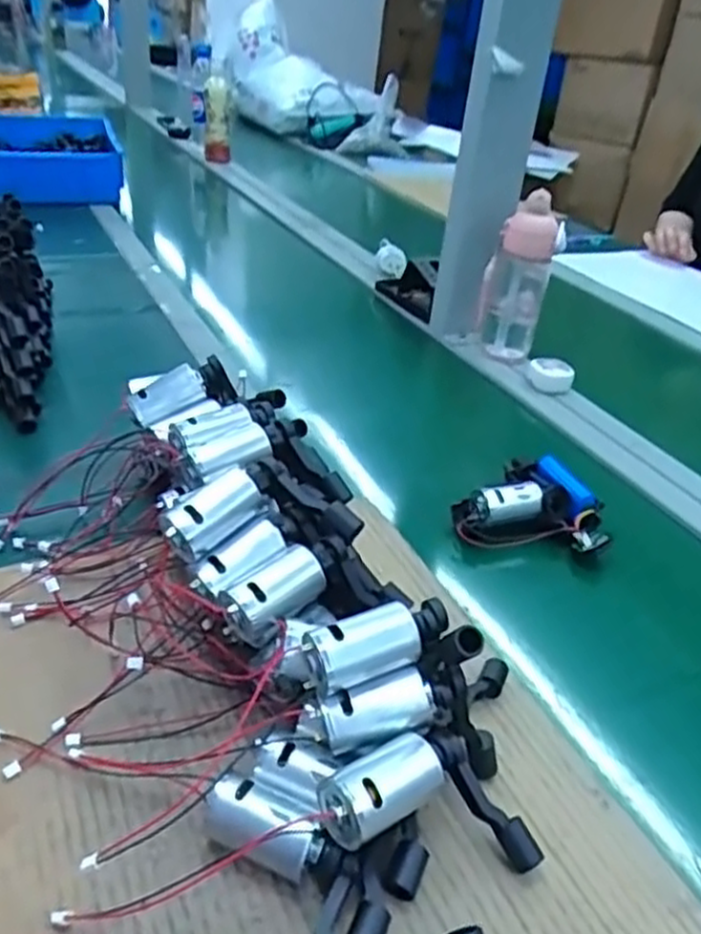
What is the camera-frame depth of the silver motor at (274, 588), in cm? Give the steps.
Opposite edges: (229, 627), (319, 561)
Physical size across the line of sight ≈ 6.7 cm
Apparent size = √((319 - 229)² + (627 - 561)²) = 112 px
Focal length ≈ 750 px
Distance from the camera = focal length · physical size / apparent size = 750 · 6.7 / 112 = 44.9 cm
